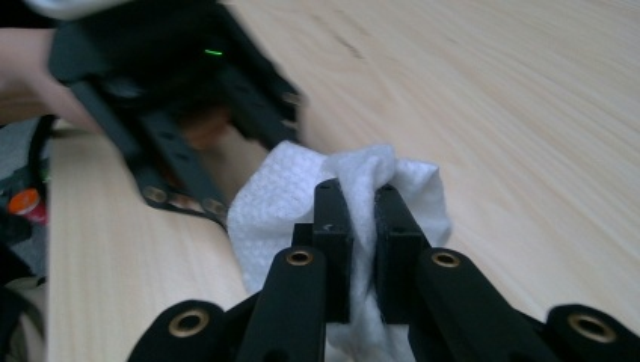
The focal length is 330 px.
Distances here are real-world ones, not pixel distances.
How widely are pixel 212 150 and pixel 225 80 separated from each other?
0.108 meters

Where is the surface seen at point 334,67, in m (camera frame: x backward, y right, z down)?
(-0.286, 0.013, -0.099)

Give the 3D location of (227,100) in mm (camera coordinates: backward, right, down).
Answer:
(-148, -42, -37)

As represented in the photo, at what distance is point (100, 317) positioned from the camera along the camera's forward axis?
0.575ft

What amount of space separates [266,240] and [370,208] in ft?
0.109

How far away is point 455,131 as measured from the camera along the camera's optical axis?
0.749ft

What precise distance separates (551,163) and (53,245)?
0.318 m

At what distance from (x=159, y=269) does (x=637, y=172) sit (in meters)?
0.289

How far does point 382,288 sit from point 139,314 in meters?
0.157

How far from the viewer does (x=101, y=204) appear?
221 millimetres

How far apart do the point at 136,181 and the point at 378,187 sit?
98 mm

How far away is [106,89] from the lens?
126 mm

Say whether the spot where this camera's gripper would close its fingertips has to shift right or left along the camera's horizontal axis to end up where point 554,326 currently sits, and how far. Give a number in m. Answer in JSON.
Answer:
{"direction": "right", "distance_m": 0.029}

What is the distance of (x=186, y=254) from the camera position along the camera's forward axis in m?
0.193

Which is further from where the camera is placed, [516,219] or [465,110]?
[465,110]

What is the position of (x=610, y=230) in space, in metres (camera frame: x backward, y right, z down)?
(-0.177, 0.158, 0.027)

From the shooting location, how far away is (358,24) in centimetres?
32.2

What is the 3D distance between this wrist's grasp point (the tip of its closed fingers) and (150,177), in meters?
0.079

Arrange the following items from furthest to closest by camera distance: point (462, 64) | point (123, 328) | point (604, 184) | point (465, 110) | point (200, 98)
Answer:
point (462, 64)
point (465, 110)
point (604, 184)
point (123, 328)
point (200, 98)

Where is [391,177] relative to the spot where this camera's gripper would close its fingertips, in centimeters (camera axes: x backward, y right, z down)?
(2.0, 1.1, -0.8)

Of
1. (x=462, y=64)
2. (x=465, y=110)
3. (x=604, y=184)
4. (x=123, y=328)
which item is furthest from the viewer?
(x=462, y=64)

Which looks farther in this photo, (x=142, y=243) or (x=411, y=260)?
(x=142, y=243)

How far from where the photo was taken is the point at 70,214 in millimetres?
218

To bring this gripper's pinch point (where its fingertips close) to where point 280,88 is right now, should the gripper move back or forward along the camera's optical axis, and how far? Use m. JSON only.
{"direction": "forward", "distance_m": 0.037}

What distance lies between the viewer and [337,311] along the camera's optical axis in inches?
2.88

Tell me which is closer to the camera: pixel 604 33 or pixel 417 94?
pixel 417 94

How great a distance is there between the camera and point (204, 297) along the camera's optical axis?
0.580 ft
